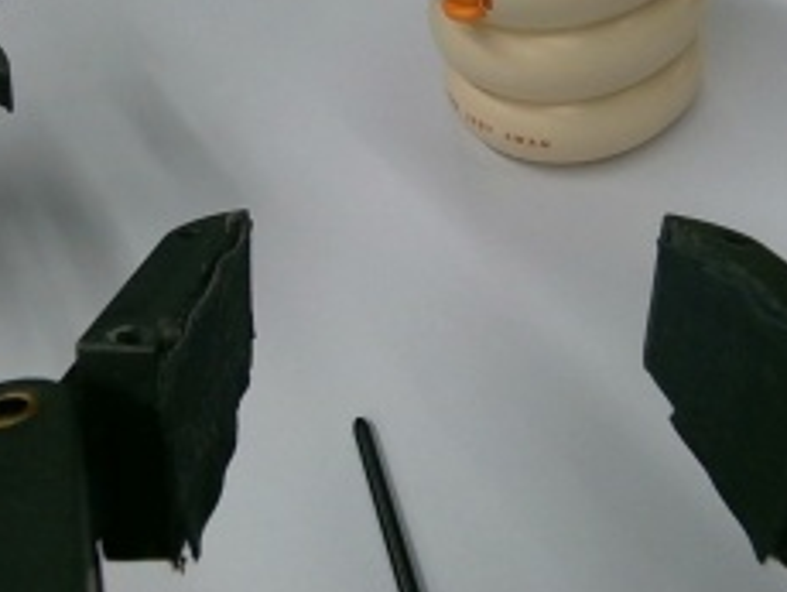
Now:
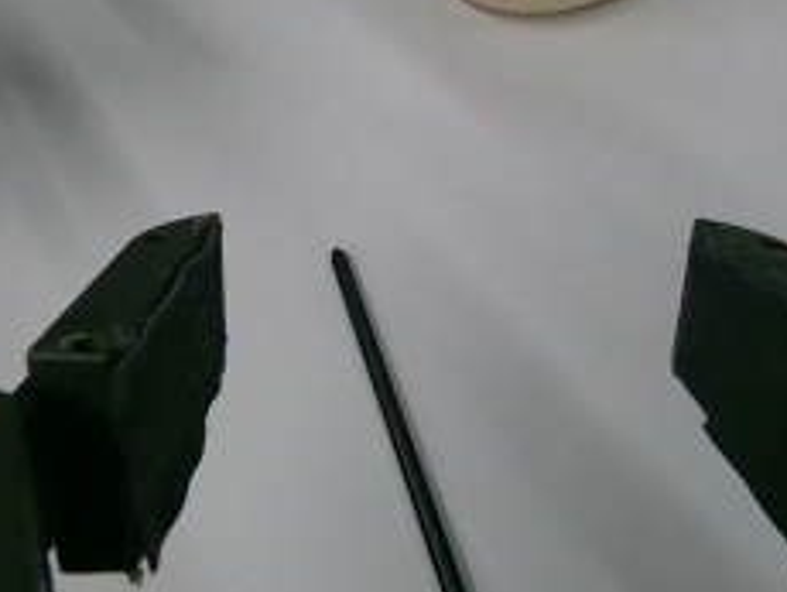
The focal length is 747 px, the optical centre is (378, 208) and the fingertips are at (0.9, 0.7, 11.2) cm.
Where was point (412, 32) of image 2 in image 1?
[437, 178]
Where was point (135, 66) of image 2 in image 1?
[163, 197]
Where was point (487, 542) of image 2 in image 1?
out of view
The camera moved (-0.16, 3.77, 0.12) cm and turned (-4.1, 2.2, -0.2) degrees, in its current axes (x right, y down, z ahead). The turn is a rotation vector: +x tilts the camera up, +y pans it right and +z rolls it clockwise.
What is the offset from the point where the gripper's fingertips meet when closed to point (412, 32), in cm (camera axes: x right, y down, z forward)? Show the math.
Match in image 1: (437, 178)
Lens distortion: small
Corrected for the turn = (437, 178) rotated by (4.1, -2.2, 0.2) degrees = (409, 124)
Parallax in y = 124 - 32 = 92 px
Pixels from centre = 124 - 208 = -84 px
Depth = (focal length · move down - pixels from centre · move ahead) / parallax = (747 · 3.77 - (-84) · 0.12) / 92 = (2816.19 - (-10.08)) / 92 = 2826.27 / 92 = 30.7 cm
Right of the camera = (x - centre x) · depth / focal length = (412 - 378) · 30.7 / 747 = 1.4 cm
Down from the camera = (y - centre y) · depth / focal length = (32 - 208) · 30.7 / 747 = -7.2 cm
Offset = (right, down, depth) - fingertips = (1.4, -7.2, 30.7) - (0.9, 0.7, 11.2) = (0.5, -7.9, 19.5) cm
Between the fingers? no
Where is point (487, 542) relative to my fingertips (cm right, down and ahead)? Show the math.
Match in image 1: out of view, so can't triangulate
Depth by eye ≈ 18.8 cm
Right of the camera = (x - centre x) · depth / focal length = (487 - 378) · 18.8 / 747 = 2.7 cm
Down from the camera = (y - centre y) · depth / focal length = (542 - 208) · 18.8 / 747 = 8.4 cm
Offset = (right, down, depth) - fingertips = (2.7, 8.4, 18.8) - (0.9, 0.7, 11.2) = (1.8, 7.7, 7.6) cm
Between the fingers? no
